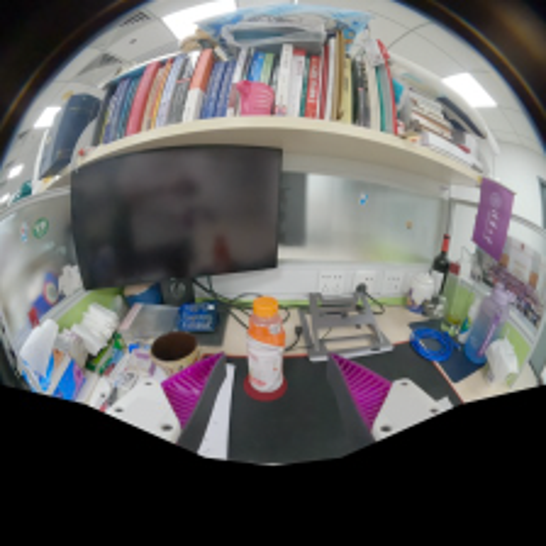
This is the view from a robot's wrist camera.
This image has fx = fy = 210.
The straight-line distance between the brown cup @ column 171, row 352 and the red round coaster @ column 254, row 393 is 184 mm.
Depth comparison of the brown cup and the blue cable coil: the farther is the blue cable coil.
